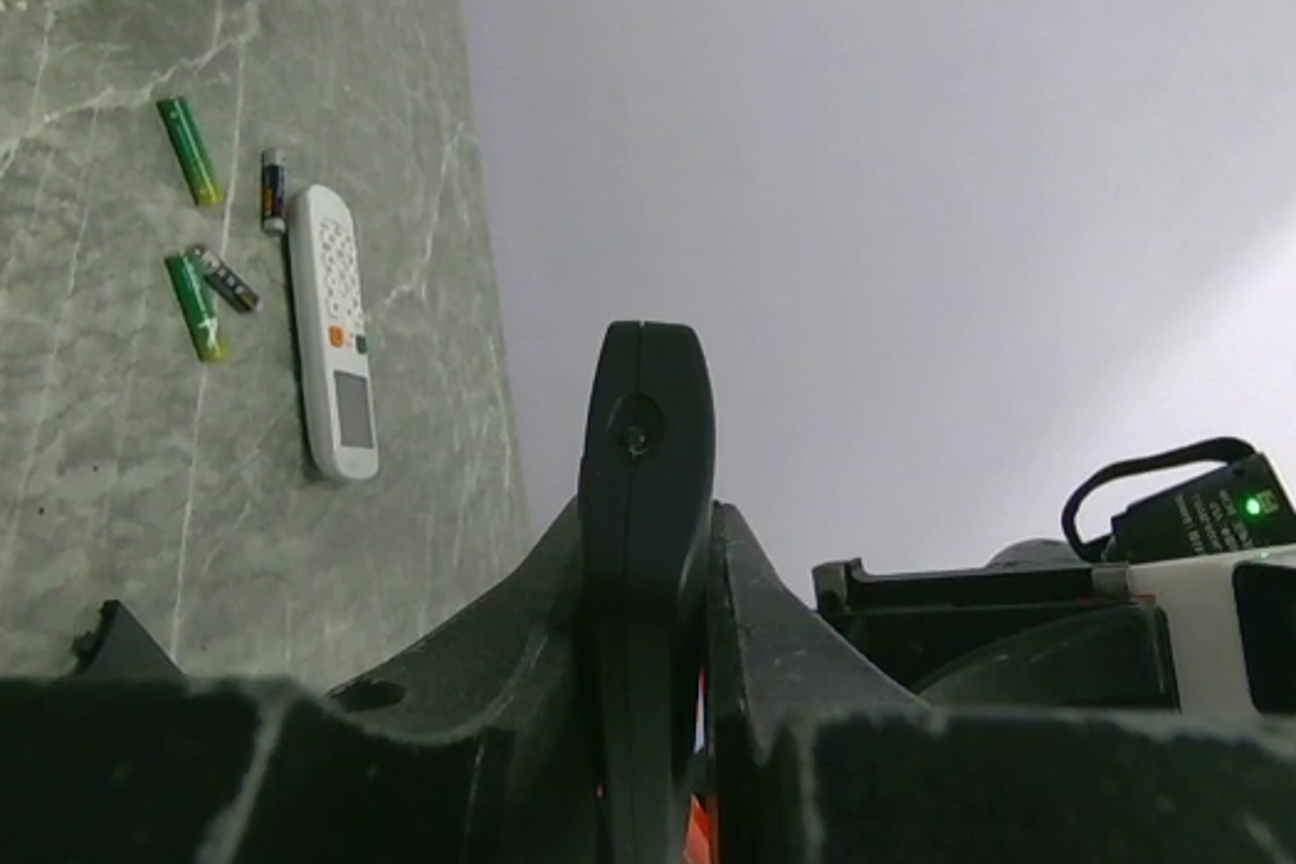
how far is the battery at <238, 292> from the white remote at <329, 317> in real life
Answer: ~2.2 in.
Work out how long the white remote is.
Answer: ~5.6 in.
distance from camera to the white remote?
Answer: ~18.0 in.
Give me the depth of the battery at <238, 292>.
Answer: ~15.9 in.
